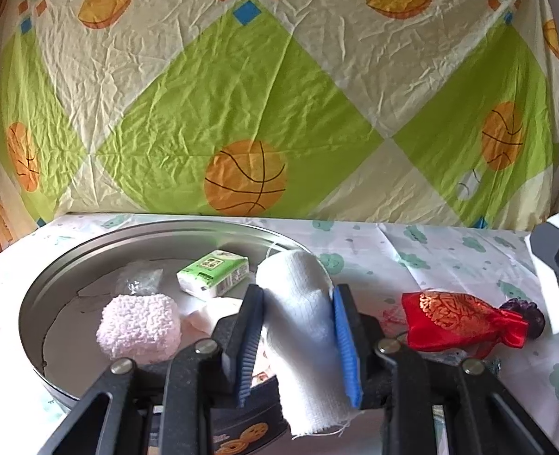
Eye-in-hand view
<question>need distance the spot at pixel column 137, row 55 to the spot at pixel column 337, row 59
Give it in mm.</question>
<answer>Approx. 350 mm.</answer>
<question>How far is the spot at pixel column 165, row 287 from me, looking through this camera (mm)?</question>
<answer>Approx. 294 mm.</answer>
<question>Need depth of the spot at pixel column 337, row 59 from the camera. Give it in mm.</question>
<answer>Approx. 400 mm.</answer>
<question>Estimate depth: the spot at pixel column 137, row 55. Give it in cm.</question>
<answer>Approx. 38.9 cm.</answer>
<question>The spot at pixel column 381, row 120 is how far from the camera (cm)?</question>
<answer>Approx. 44.4 cm.</answer>
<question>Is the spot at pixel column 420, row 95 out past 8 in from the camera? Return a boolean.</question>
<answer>True</answer>
